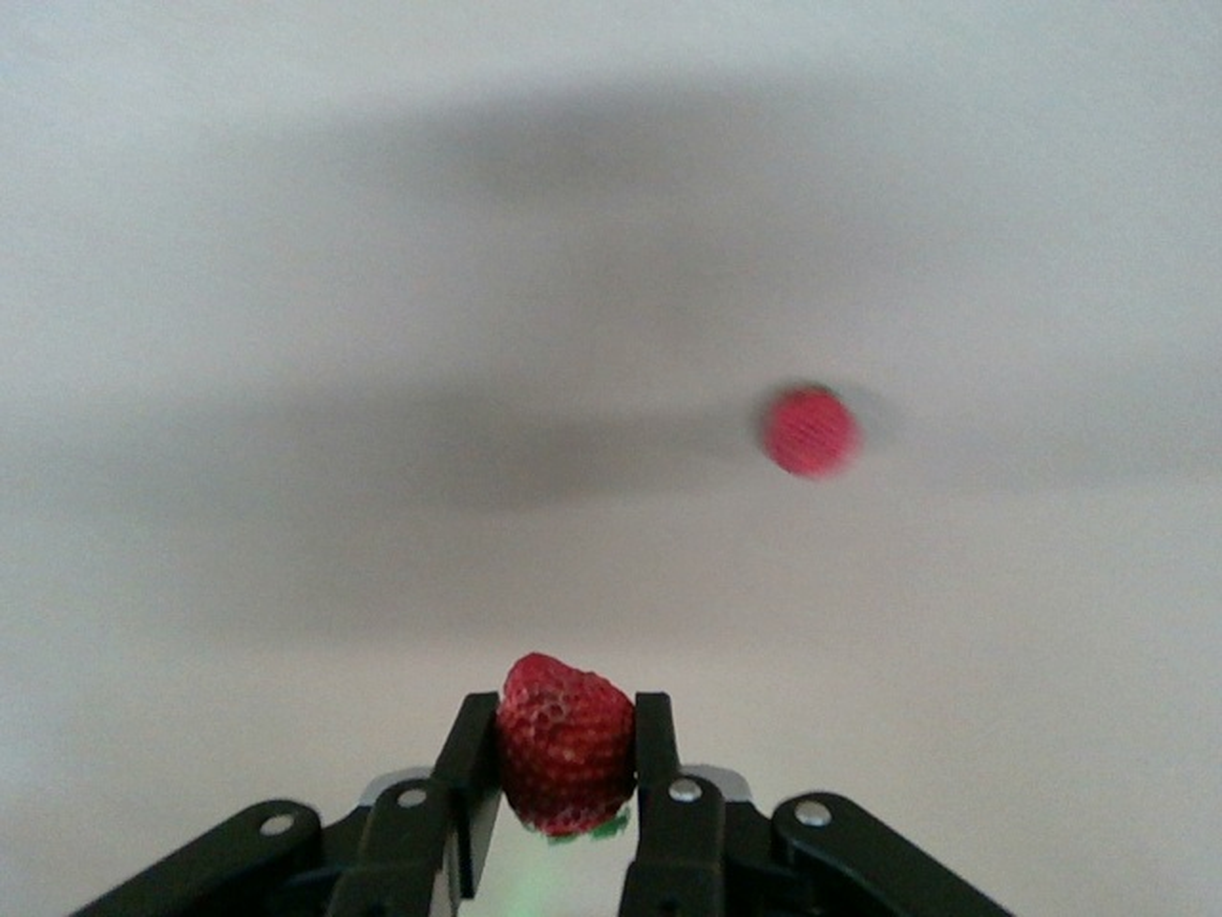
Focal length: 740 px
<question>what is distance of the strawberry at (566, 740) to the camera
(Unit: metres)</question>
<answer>about 0.136 metres</answer>
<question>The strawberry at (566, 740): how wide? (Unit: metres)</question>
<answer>about 0.026 metres</answer>
